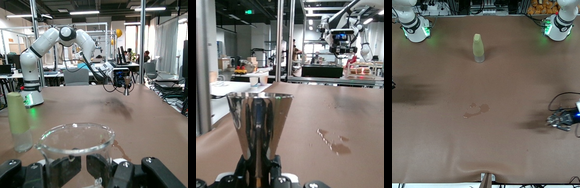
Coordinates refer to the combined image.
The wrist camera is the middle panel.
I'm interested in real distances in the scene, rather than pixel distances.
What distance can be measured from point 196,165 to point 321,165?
289mm

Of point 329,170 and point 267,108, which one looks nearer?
point 267,108

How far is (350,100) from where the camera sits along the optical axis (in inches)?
44.03

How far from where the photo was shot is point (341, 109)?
3.085 ft

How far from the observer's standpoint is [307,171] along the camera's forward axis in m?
0.412

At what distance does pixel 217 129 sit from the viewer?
0.586 m

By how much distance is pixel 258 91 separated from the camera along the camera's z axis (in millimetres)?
1299

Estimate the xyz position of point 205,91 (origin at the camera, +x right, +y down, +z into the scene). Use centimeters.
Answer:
(-24.2, -0.6, 51.7)

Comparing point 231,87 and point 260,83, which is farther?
point 260,83

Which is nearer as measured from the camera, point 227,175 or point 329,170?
point 227,175

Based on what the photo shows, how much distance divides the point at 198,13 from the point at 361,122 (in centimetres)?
67.0

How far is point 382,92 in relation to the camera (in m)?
1.434

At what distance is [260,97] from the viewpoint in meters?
0.103

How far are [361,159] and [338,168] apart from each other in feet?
0.278

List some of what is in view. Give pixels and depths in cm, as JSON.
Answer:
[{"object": "metal cup", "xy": [258, 121], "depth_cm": 10.4}]

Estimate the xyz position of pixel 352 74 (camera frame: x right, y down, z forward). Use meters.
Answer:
(0.791, -0.241, 2.482)

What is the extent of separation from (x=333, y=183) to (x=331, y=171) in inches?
1.62

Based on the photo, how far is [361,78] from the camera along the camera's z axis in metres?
2.365
